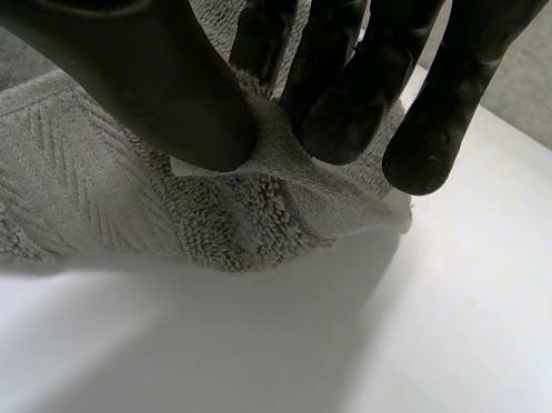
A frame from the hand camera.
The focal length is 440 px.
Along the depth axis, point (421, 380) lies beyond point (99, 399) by 49mm.
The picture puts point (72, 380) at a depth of 120mm.
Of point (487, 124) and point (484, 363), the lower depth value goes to point (484, 363).
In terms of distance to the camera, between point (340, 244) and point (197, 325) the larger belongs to point (340, 244).
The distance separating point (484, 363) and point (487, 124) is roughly 430mm.
